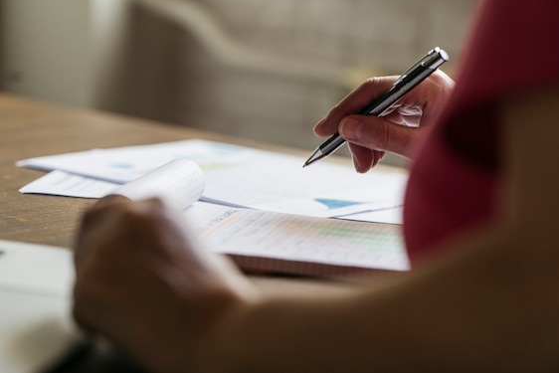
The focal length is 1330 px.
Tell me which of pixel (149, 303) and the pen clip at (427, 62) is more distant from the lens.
The more distant is the pen clip at (427, 62).
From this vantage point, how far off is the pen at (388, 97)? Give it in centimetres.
It's about 95.7 cm away.
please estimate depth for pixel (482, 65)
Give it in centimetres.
The camera is 60.0 cm from pixel (482, 65).
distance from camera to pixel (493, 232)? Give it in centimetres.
I'd estimate 58.2 cm.
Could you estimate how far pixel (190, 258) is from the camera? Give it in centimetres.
Pixel (190, 258) sits about 64.3 cm away.
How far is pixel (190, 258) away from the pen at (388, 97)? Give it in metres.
Best guess: 0.347 m.
